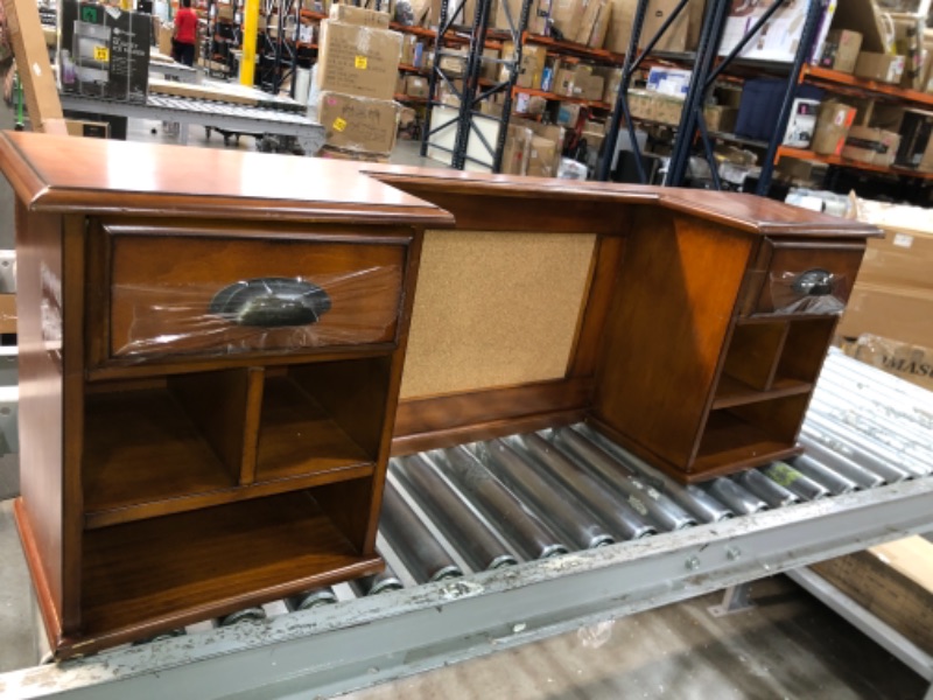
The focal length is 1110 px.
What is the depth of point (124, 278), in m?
0.93
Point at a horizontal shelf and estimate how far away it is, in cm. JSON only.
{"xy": [209, 564], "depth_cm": 112.4}
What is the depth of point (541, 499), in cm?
136.3
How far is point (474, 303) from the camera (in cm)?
140.2
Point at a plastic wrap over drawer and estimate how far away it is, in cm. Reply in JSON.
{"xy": [252, 299], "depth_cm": 99.3}
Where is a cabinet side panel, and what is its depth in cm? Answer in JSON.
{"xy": [41, 405], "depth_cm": 102.1}
